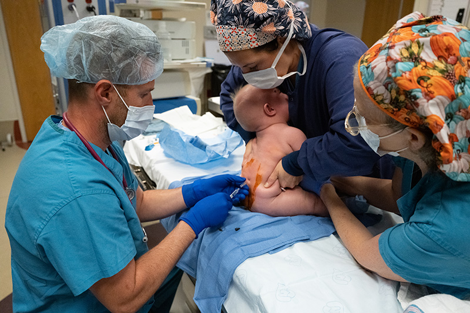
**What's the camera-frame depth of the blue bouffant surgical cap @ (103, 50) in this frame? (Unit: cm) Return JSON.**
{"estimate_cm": 103.2}

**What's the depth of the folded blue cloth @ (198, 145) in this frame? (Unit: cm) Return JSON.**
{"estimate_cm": 178.3}

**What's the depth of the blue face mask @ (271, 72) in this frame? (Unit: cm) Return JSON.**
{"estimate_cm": 124.4}

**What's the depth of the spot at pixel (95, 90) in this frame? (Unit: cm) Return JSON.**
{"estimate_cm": 104.4}

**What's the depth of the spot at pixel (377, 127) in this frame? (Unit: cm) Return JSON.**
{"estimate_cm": 88.2}

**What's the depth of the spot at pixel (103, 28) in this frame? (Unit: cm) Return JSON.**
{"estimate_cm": 103.2}

